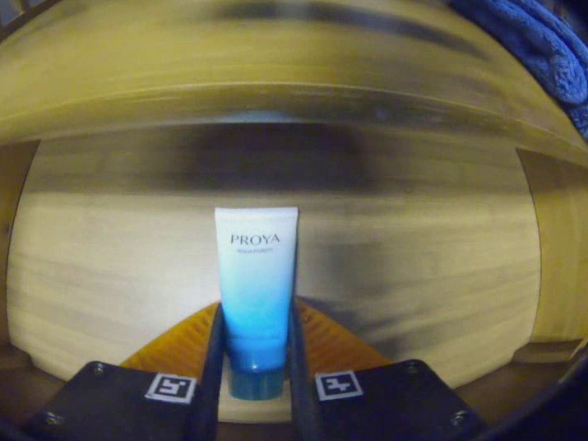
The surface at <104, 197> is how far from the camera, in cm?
Roughly 16.1cm.
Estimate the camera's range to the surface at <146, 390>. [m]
I'd say 0.054m.
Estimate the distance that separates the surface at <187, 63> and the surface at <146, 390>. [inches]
Approximately 4.4in.
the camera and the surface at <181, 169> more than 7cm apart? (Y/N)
Y.
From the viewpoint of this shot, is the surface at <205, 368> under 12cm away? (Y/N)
Y.
